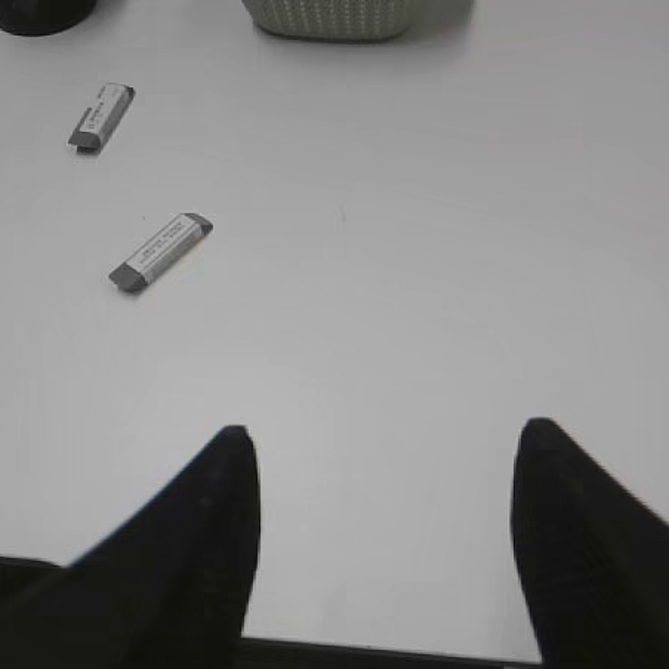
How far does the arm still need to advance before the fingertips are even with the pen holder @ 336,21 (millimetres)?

The pen holder @ 336,21 lies ahead of the gripper tips, along the gripper axis, by 437 millimetres.

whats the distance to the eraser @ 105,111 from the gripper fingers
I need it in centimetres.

Measured at the fingertips, my distance to the eraser @ 105,111 is 42.1 centimetres.

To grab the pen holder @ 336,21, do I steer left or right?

To bring the tool in line with the pen holder @ 336,21, nudge it left.

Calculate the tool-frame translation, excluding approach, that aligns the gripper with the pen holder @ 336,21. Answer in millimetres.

Aligning the claw with the pen holder @ 336,21 in the gripper's own frame takes 27 millimetres left and 58 millimetres up.

